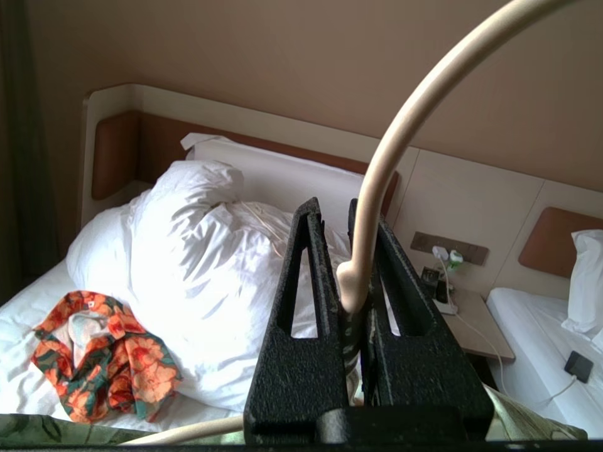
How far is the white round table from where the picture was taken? not in this picture
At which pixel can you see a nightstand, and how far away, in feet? (477, 320), 5.6 feet
